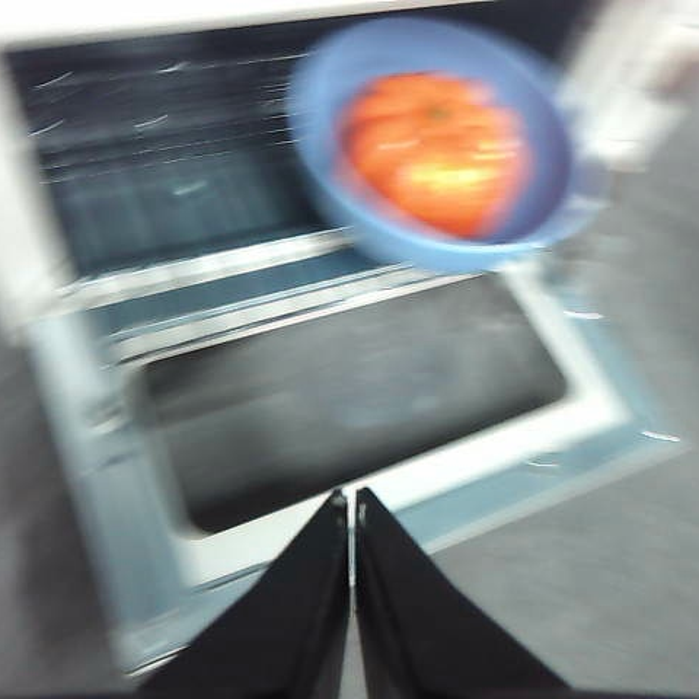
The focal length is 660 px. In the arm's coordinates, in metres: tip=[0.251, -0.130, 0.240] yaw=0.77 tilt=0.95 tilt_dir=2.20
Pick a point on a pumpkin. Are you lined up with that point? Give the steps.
Pumpkin: pixel (437, 150)
Going straight down, the gripper lands at: (269, 670)
Gap right in the image ≈ 0.053 m
Gap up in the image ≈ 0.200 m
Image right, in the arm's axes = (cos(yaw), sin(yaw)) = (cos(0.77), sin(0.77)) = (0.718, 0.696)
Image up, in the arm's axes = (-sin(yaw), cos(yaw)) = (-0.696, 0.718)
Move = gap right × image right + gap up × image up = 0.053 × (0.718, 0.696) + 0.200 × (-0.696, 0.718) = (-0.101, 0.180) m
Target = tip + move = (0.251, -0.130) + (-0.101, 0.180) = (0.150, 0.050) m
Distance to move = √((-0.101)² + 0.180²) = 0.206 m
Lined up (within 0.02 m)? 0.206 ≥ 0.02, so no
